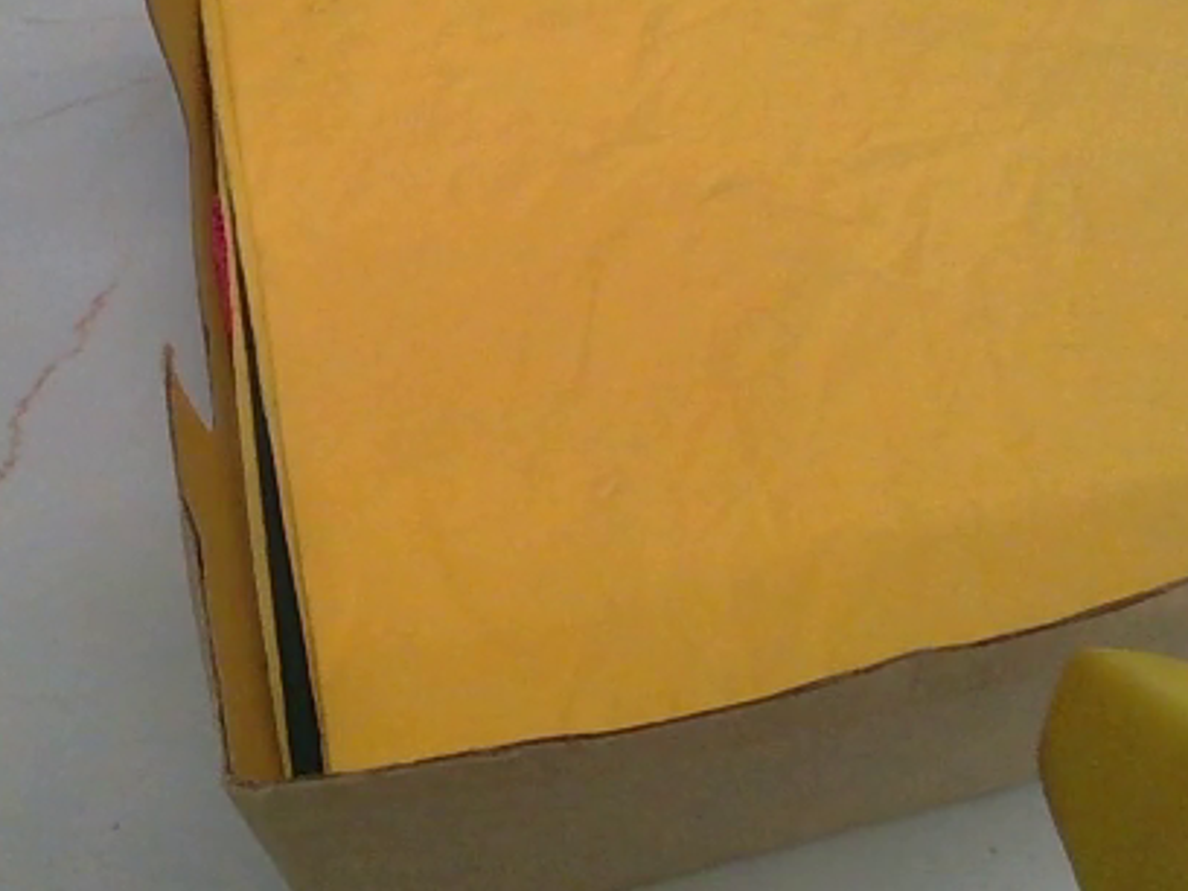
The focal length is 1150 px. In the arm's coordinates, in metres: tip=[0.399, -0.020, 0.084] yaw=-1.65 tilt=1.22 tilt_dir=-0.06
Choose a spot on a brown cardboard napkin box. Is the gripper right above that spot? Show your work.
Brown cardboard napkin box: at (455, 842)
Going straight down, the gripper lands at: (481, 805)
Gap right in the image ≈ -0.003 m
Gap up in the image ≈ 0.001 m
Image right, in the arm's axes = (cos(yaw), sin(yaw)) = (cos(-1.65), sin(-1.65)) = (-0.079, -0.997)
Image up, in the arm's axes = (-sin(yaw), cos(yaw)) = (0.997, -0.079)
Move = gap right × image right + gap up × image up = -0.003 × (-0.079, -0.997) + 0.001 × (0.997, -0.079) = (0.001, 0.003) m
Target = tip + move = (0.399, -0.020) + (0.001, 0.003) = (0.400, -0.017) m
Distance to move = √(0.001² + 0.003²) = 0.003 m
Lined up (within 0.02 m)? 0.003 < 0.02, so yes
